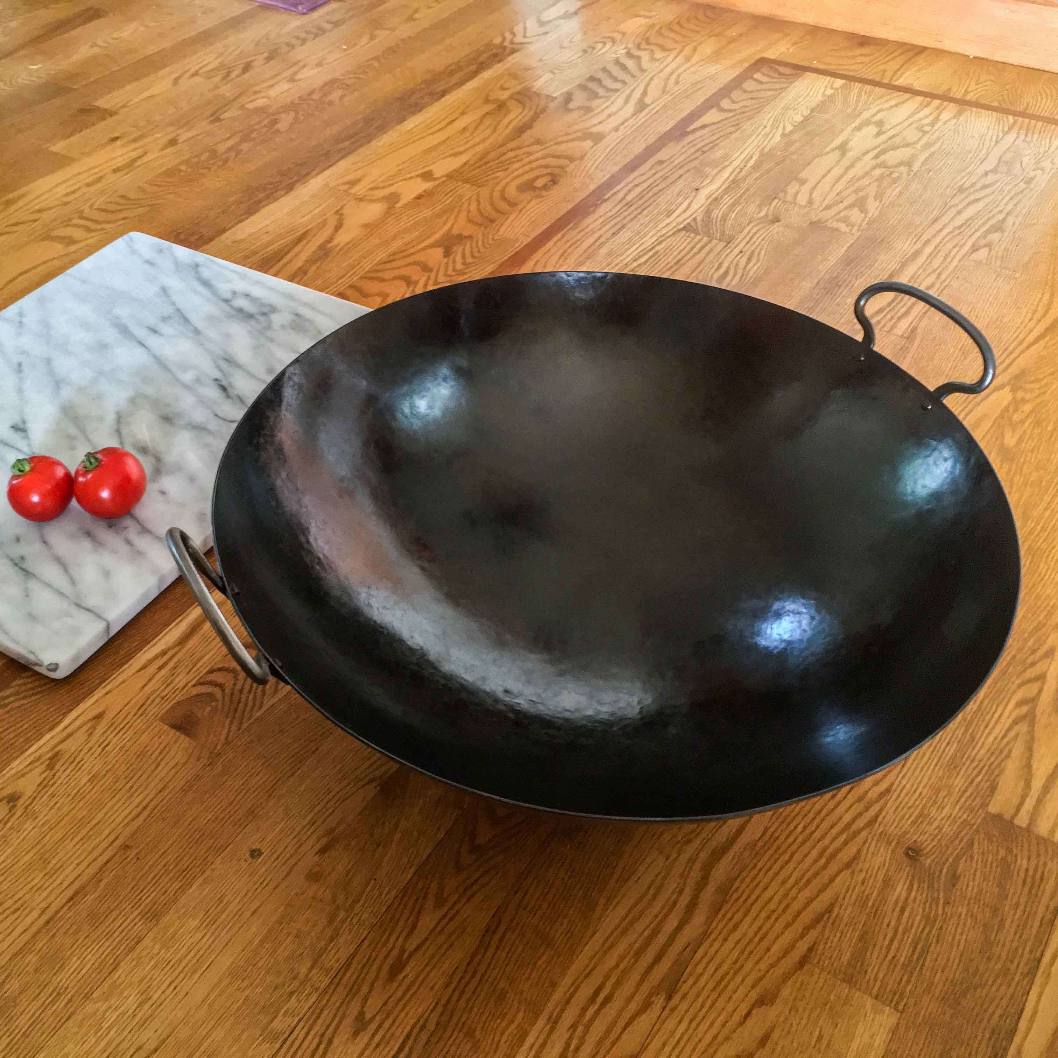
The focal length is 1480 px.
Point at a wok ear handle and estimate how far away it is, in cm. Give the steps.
Pixel: (209, 604)
Endpoints: (170, 529), (260, 682)
Size in the image = √((260 − 170)² + (682 − 529)²) = 178 px
Actual size ≈ 9.9 cm
Distance from the camera = focal length × actual size ÷ size in the image = 1480 × 9.9 ÷ 178 = 82.3 cm
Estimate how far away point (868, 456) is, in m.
0.990
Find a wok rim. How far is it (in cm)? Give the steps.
Pixel: (603, 815)
Endpoints: (210, 523), (1016, 618)
Size in the image = √((1016 − 210)² + (618 − 523)²) = 812 px
Actual size ≈ 41.9 cm
Distance from the camera = focal length × actual size ÷ size in the image = 1480 × 41.9 ÷ 812 = 76.4 cm
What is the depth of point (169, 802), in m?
0.948
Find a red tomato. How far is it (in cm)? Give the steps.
Pixel: (109, 482)
Endpoints: (75, 495), (144, 470)
Size in the image = √((144 − 75)² + (495 − 470)²) = 73 px
Actual size ≈ 5.4 cm
Distance from the camera = focal length × actual size ÷ size in the image = 1480 × 5.4 ÷ 73 = 109.5 cm
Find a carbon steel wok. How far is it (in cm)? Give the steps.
Pixel: (614, 545)
Endpoints: (176, 532), (1014, 577)
Size in the image = √((1014 − 176)² + (577 − 532)²) = 839 px
Actual size ≈ 55.2 cm
Distance from the camera = focal length × actual size ÷ size in the image = 1480 × 55.2 ÷ 839 = 97.4 cm
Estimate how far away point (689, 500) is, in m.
1.033
